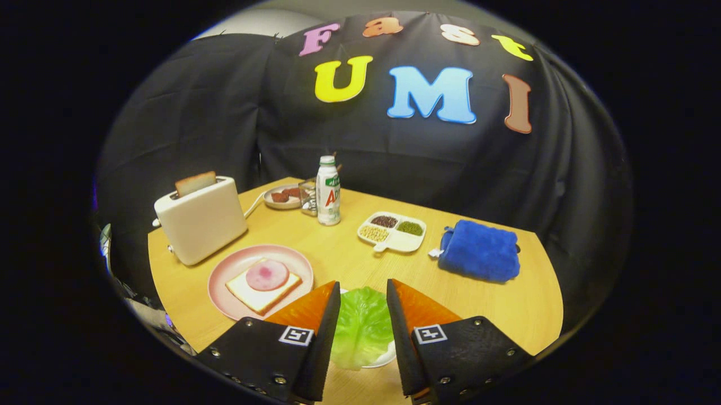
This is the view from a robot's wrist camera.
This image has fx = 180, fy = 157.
The z-distance from the camera to the white bottle located at (328, 194) is 467 mm.
The distance between the lens and the pink plate located at (225, 269) is 272 mm.
Measured from the camera, the wooden table located at (338, 253) is 403 mm away.
Along the optical axis, the spot at (274, 151) is offset behind the round pink ham slice located at (267, 274) by 722 mm.
The vector from the spot at (397, 235) to the blue cloth located at (479, 250) has a length of 201 mm.
Measured point to point, the green lettuce leaf located at (363, 326) and the white bottle located at (328, 194) are 360 mm apart.
